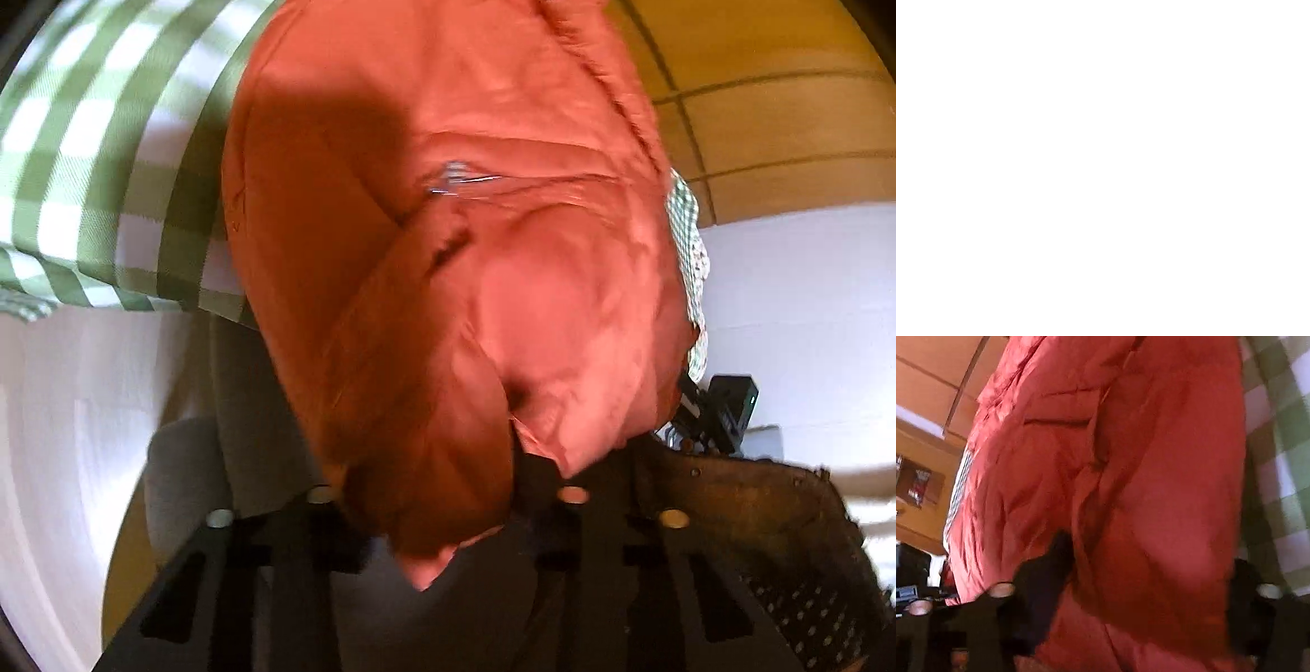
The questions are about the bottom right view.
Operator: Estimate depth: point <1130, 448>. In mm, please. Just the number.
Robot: 125
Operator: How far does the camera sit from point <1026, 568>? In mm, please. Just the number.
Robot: 98
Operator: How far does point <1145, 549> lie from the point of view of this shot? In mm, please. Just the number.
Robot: 111
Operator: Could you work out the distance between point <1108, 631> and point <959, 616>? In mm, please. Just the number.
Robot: 59
